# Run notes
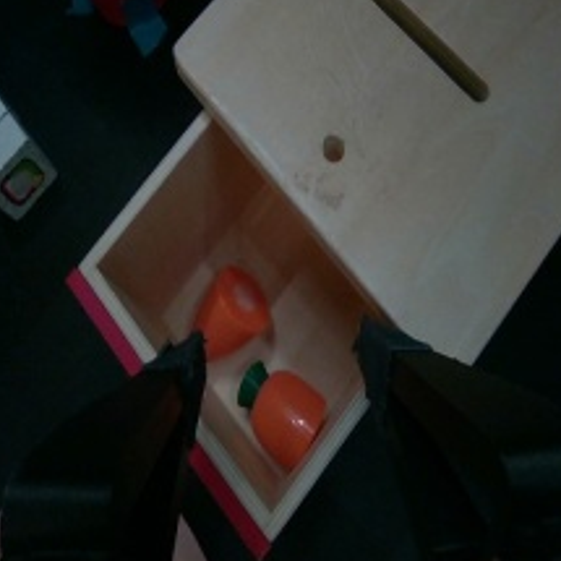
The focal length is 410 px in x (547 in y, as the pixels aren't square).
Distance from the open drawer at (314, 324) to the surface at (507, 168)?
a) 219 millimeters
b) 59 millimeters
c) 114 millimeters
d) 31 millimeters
c
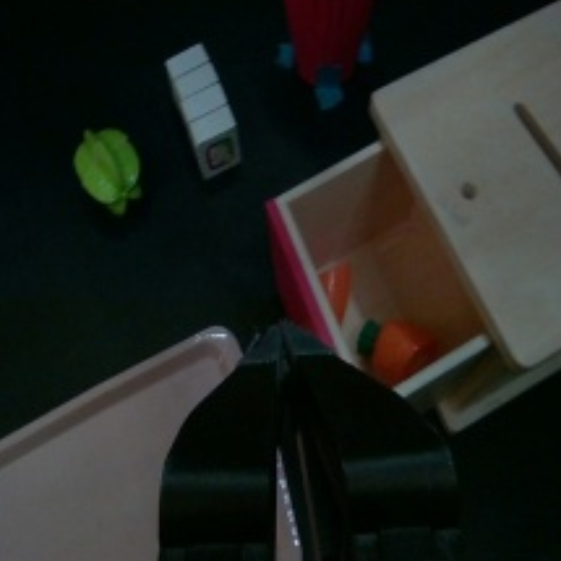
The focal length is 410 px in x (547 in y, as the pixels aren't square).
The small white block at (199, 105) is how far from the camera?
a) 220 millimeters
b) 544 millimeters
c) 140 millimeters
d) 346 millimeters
d
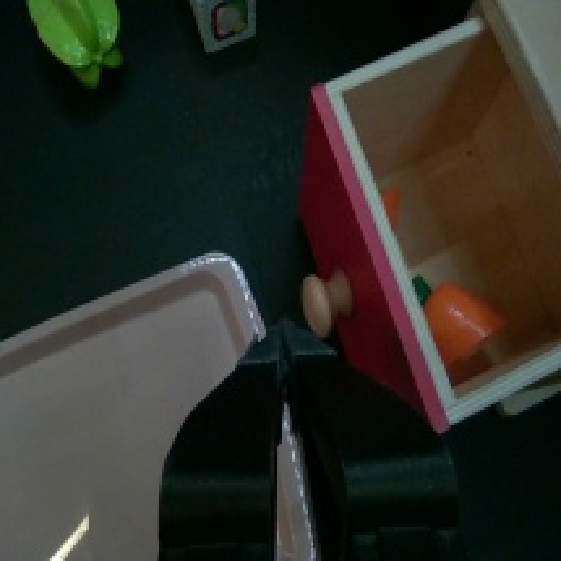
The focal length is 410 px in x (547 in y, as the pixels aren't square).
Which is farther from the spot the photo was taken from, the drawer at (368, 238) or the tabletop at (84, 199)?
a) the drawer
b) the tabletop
b
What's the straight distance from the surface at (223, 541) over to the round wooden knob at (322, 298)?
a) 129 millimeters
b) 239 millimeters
a
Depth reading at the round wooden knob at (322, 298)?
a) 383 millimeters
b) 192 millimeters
b
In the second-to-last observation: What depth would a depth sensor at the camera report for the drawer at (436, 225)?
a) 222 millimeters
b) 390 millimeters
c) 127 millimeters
a
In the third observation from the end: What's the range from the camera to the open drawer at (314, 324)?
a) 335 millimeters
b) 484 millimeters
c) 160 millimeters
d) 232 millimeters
d
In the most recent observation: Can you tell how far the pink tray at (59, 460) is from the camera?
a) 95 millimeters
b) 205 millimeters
b
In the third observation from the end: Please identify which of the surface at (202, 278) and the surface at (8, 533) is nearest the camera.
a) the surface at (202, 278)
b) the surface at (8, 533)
b
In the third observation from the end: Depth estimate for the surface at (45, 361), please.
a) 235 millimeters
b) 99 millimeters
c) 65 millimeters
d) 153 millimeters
a
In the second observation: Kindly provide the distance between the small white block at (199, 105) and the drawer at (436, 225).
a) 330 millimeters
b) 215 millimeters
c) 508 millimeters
b
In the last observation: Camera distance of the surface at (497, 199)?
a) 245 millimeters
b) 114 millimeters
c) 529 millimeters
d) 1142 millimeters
a
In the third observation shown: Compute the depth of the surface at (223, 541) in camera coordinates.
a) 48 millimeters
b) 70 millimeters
b
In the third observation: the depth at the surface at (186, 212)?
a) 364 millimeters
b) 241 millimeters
b
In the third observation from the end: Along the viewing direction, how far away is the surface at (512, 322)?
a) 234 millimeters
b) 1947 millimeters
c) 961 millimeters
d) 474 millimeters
a
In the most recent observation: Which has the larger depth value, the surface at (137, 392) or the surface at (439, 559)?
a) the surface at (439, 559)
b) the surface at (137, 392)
b
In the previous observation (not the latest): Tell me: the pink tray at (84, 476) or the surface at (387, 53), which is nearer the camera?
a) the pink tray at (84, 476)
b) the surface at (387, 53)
a
